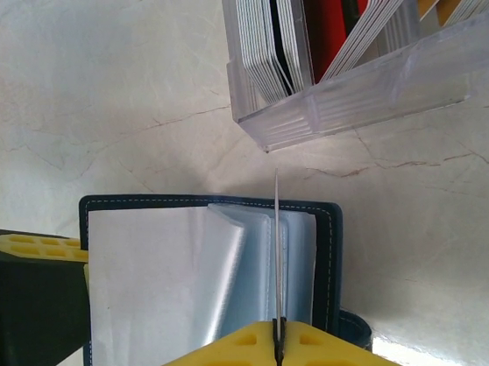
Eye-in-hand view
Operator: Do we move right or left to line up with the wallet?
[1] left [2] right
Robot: [2] right
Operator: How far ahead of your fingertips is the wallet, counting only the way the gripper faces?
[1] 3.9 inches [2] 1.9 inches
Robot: [2] 1.9 inches
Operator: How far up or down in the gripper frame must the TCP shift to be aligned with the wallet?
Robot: 0.4 inches up
